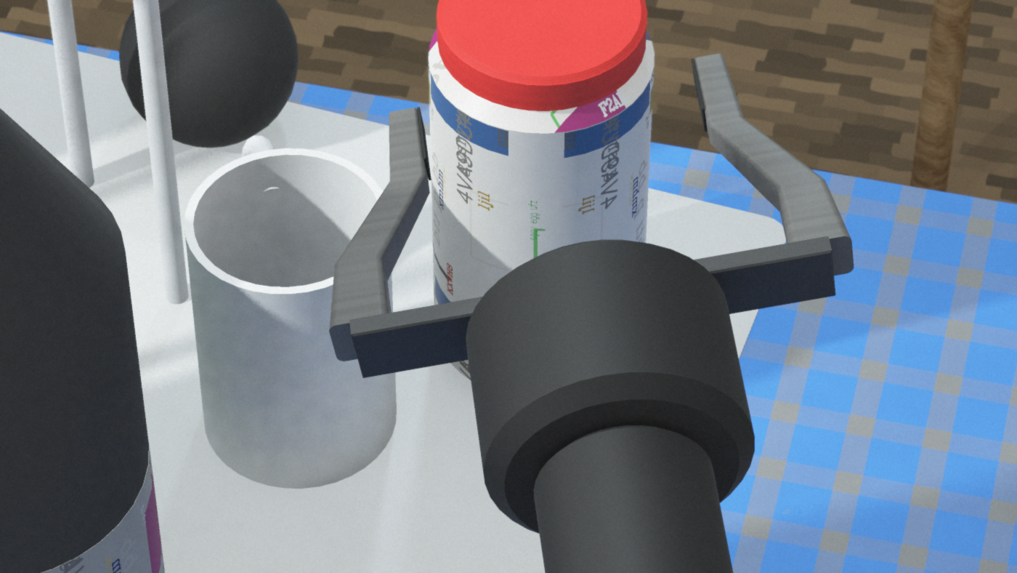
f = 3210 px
Depth of the jar at 535,134 from the viewer? Answer in a sentence.
From where the picture was taken, the jar at 535,134 is about 1.026 m away.

Work out how far the mug at 281,334 is from the camera's viewpoint. Answer in a sentence.
The distance from the camera to the mug at 281,334 is 1.041 m.

Which is more close to camera, the ball at 218,67 or pixel 418,70? Answer in a sentence.
Looking at the ball at 218,67 and pixel 418,70, the camera sits closer to the ball at 218,67.

